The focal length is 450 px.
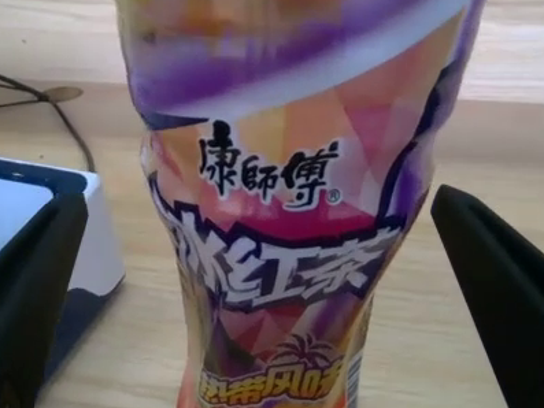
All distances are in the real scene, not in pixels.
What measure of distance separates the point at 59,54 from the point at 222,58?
0.481 metres

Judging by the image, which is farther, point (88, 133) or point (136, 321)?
point (88, 133)

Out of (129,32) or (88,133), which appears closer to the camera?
(129,32)

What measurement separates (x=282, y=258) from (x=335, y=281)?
0.015 m

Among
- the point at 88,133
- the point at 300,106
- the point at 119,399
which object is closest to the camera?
the point at 300,106

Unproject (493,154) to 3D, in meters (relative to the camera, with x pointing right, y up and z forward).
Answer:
(0.177, 0.040, 0.379)

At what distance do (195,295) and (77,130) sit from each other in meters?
0.367

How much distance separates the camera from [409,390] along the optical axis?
0.657 feet

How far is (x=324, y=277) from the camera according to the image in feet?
0.278

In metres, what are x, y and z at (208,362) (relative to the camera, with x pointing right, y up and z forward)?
(-0.015, -0.039, 0.107)

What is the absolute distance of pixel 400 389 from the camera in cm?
20.1

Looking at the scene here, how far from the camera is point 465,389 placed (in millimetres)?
202

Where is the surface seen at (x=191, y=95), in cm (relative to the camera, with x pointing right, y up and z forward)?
(-1.2, 1.6, 6.5)

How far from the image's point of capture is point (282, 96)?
6.2 cm

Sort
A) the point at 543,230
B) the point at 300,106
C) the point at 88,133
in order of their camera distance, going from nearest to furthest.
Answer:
the point at 300,106, the point at 543,230, the point at 88,133

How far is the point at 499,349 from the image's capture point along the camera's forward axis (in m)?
0.095

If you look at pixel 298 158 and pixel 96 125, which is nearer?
pixel 298 158

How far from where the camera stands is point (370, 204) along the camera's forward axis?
0.074 m

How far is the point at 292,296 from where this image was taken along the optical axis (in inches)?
3.43

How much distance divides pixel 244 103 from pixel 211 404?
0.293ft

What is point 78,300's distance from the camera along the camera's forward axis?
0.652 feet

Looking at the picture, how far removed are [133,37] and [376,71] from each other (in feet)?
0.122

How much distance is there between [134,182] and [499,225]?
27.8cm
